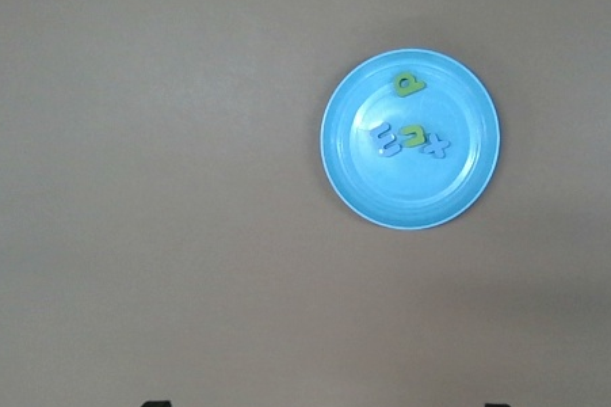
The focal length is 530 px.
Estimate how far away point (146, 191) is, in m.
0.644
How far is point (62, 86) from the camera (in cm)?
63.0
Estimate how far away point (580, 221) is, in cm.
61.0
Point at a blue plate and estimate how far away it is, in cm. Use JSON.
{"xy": [408, 130], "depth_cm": 59.9}
